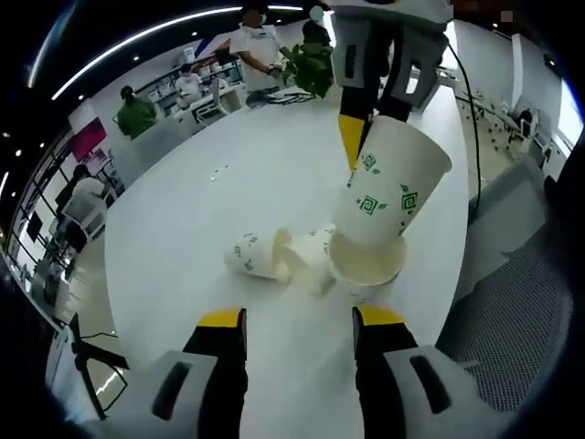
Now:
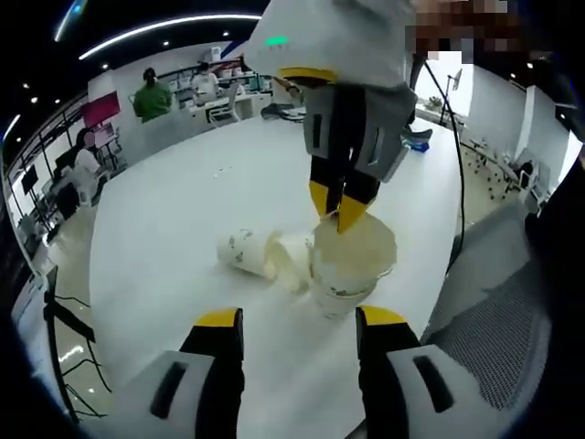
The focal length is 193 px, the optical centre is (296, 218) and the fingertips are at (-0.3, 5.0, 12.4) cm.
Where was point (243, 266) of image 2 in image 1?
[253, 273]
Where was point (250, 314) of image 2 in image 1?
[269, 318]
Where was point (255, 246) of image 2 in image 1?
[262, 250]
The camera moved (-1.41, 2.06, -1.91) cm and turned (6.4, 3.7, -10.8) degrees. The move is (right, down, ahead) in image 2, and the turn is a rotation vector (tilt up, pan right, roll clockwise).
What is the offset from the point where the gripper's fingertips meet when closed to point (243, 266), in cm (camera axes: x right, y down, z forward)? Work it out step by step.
Same point in image 1: (253, 273)
Lens distortion: small
Without the rotation = (253, 273) rotated by (-6.4, -3.7, 10.8) degrees = (226, 287)
Disparity in y = 287 - 266 = 21 px
Pixels from centre = 287 - 218 = 69 px
Depth = (focal length * move down - pixels from centre * move ahead) / disparity = (193 * 2.06 - 69 * (-1.91)) / 21 = (397.58 - (-131.79)) / 21 = 529.37 / 21 = 25.2 cm
Right of the camera ≈ -7.3 cm
Down from the camera ≈ 6.5 cm
From the fingertips = (right, down, depth) - fingertips = (-7.3, 6.5, 25.2) - (-0.3, 5.0, 12.4) = (-7.0, 1.5, 12.8) cm
Between the fingers? no
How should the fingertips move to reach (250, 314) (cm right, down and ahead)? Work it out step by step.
Same point in image 1: (269, 318)
Lens distortion: significant, but it mostly cancels in the depth
Without the rotation = (269, 318) rotated by (-6.4, -3.7, 10.8) degrees = (232, 340)
Disparity in y = 340 - 314 = 26 px
Pixels from centre = 340 - 218 = 122 px
Depth = (focal length * move down - pixels from centre * move ahead) / disparity = (193 * 2.06 - 122 * (-1.91)) / 26 = (397.58 - (-233.02)) / 26 = 630.6 / 26 = 24.3 cm
Right of the camera ≈ -6.4 cm
Down from the camera ≈ 13.4 cm
From the fingertips = (right, down, depth) - fingertips = (-6.4, 13.4, 24.3) - (-0.3, 5.0, 12.4) = (-6.1, 8.4, 11.9) cm
Between the fingers? no
